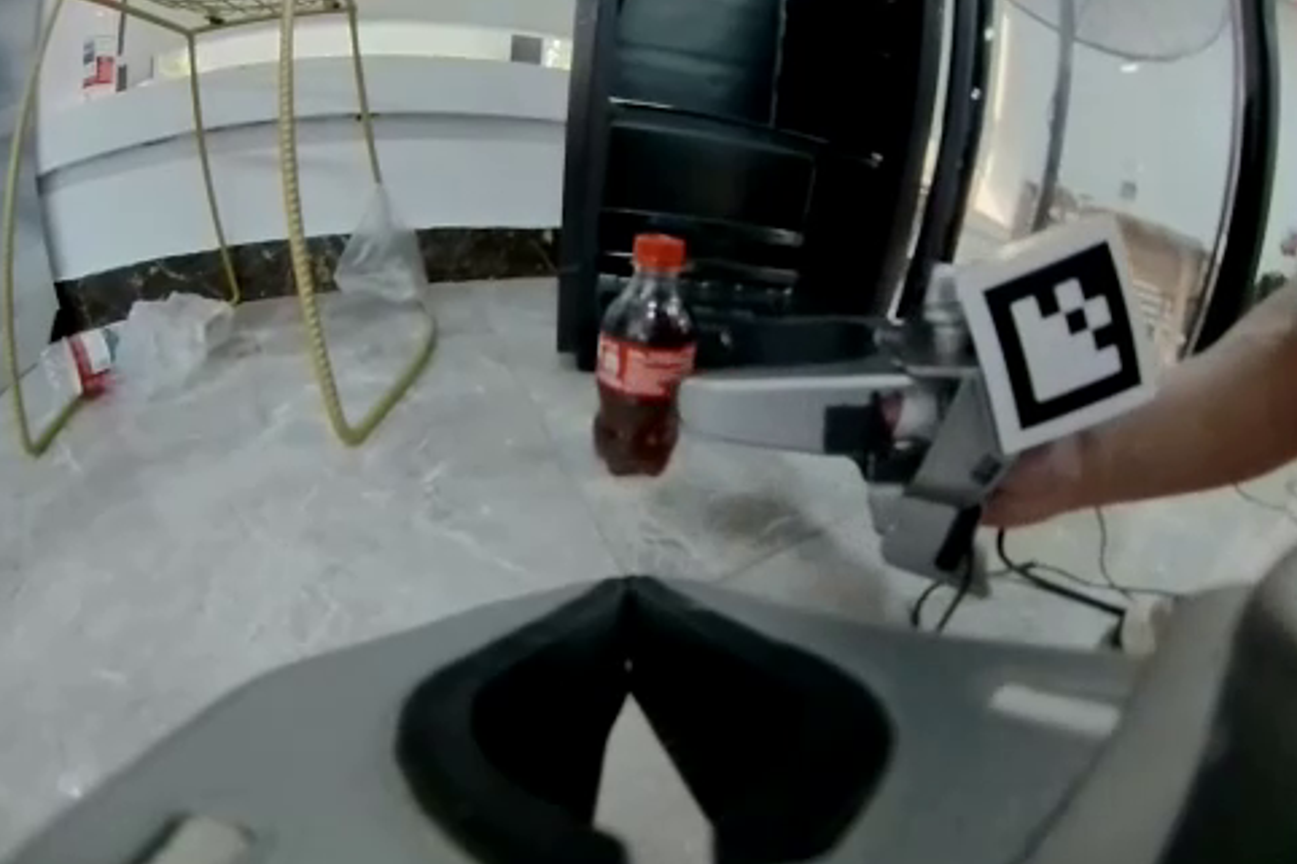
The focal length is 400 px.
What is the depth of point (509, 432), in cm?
32.3
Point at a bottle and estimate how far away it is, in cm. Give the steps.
Position in the image: (644, 359)
Edge pixels: (598, 352), (692, 358)
Apparent size = sqrt((692 - 598)^2 + (358 - 352)^2) = 94 px
Actual size ≈ 5.7 cm
Distance = focal length * actual size / apparent size = 400 * 5.7 / 94 = 24.3 cm
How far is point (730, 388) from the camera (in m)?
0.165
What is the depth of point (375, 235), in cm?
53.0
